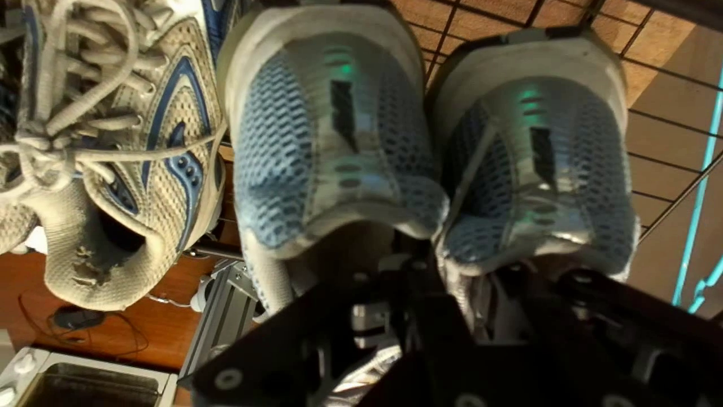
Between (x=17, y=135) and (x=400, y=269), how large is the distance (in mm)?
167

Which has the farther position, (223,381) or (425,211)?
(425,211)

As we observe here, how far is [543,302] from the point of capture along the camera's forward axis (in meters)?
0.10

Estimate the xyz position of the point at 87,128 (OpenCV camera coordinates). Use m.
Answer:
(-0.132, -0.037, 0.198)

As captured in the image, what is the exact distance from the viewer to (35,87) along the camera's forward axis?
0.20 meters

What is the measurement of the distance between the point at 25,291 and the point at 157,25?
0.96 metres

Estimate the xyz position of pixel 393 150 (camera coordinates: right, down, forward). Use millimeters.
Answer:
(8, -15, 117)

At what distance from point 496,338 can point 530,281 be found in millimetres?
19

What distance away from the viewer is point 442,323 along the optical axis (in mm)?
93

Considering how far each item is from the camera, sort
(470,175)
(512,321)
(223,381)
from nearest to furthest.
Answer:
(223,381) → (512,321) → (470,175)

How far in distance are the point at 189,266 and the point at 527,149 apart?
830 millimetres

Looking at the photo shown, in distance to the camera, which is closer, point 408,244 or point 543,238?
point 543,238

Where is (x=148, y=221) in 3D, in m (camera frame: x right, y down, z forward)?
(-0.121, 0.009, 0.231)

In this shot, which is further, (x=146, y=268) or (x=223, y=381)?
(x=146, y=268)

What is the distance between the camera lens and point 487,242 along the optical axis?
123mm

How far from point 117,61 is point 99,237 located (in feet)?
0.42

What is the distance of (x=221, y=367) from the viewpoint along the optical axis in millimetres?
86

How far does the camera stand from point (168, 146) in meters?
0.23

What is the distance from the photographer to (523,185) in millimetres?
123

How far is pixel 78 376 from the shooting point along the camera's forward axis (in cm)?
102.8

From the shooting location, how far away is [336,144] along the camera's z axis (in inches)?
4.48

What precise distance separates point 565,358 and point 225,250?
332mm

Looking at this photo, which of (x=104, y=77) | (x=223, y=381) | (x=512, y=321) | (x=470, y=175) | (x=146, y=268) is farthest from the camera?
(x=146, y=268)
